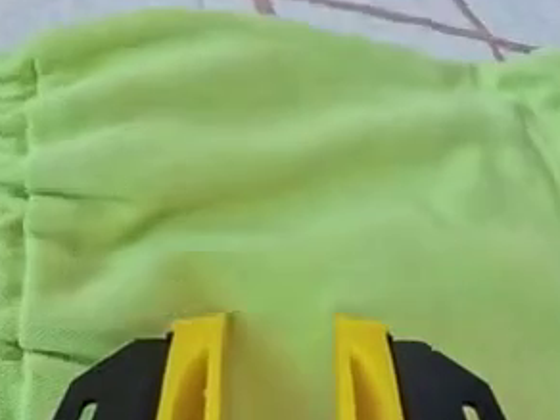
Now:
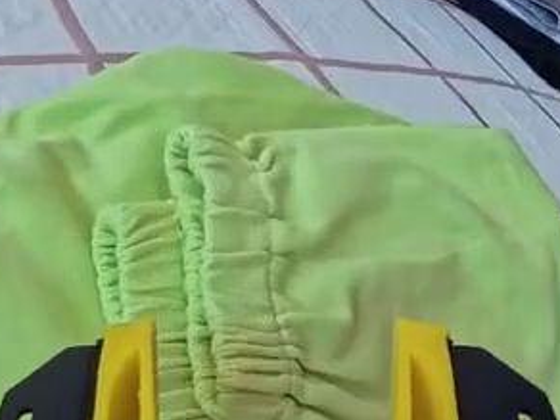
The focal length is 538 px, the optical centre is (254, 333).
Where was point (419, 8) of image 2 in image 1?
out of view
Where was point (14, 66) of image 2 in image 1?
[432, 30]
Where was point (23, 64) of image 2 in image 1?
[439, 30]
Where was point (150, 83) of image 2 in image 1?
out of view
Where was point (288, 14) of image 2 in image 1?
out of view
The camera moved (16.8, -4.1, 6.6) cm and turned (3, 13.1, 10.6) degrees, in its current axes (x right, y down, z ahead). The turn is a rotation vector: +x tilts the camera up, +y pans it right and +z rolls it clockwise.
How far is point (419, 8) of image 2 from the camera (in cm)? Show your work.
Match in image 1: out of view, so can't triangulate
Depth ≈ 65.8 cm
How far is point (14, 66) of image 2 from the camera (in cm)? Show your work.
Match in image 1: (432, 30)
Lens distortion: too large to triangulate
Depth ≈ 31.6 cm
